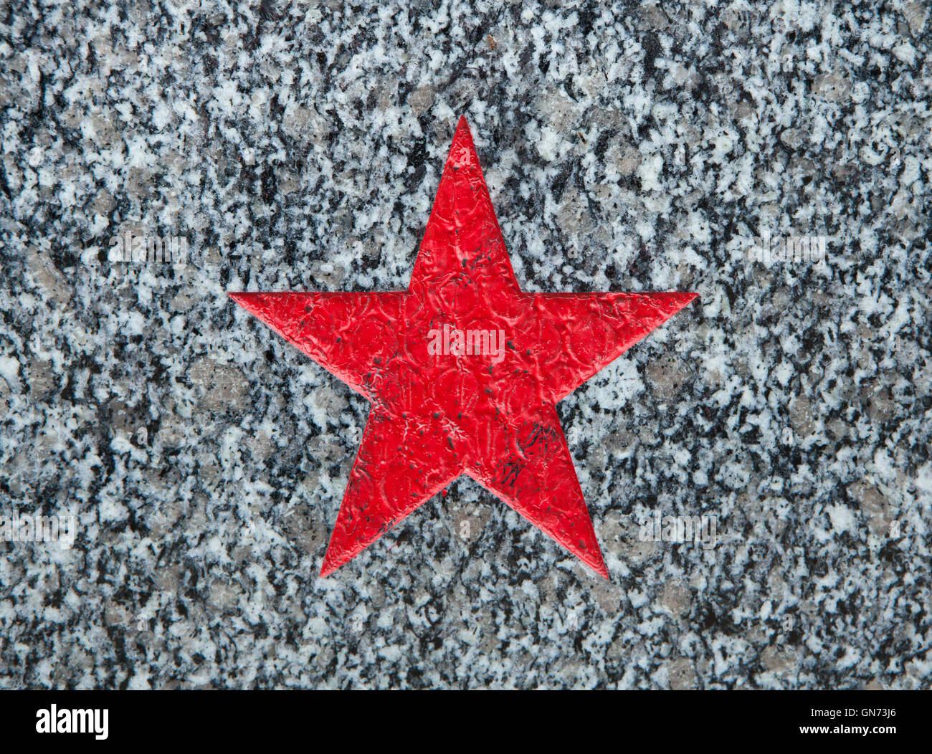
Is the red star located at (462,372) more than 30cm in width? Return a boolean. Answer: false
